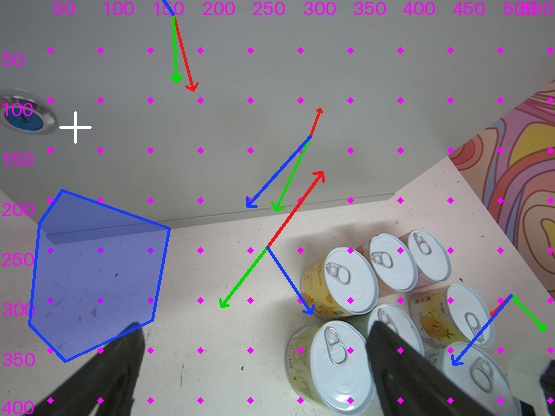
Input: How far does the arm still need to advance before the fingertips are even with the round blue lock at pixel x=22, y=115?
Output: 3.1 inches.
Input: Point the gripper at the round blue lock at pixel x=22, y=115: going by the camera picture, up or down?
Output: Up.
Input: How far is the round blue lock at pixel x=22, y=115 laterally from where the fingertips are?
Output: 5.1 inches to the left.
